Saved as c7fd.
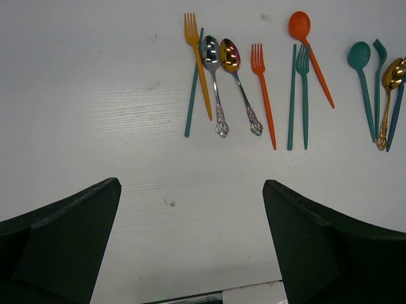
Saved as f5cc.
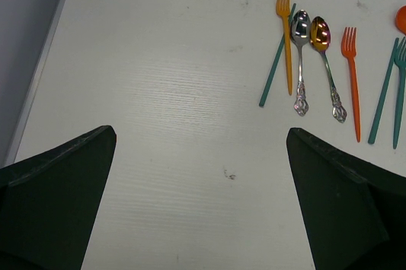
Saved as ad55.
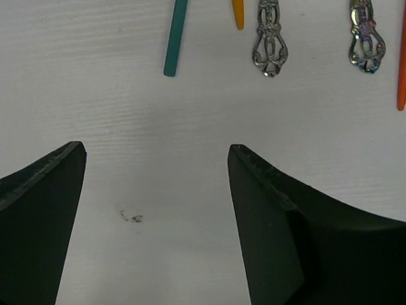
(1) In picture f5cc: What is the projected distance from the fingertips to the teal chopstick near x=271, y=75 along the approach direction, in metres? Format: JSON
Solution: {"estimate_m": 0.224}
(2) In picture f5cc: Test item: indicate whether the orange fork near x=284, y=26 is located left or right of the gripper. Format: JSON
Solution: {"estimate": "right"}
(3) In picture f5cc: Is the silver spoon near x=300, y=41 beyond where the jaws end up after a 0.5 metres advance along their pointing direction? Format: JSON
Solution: {"estimate": false}
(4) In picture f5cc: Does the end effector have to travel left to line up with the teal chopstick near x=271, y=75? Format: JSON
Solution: {"estimate": false}
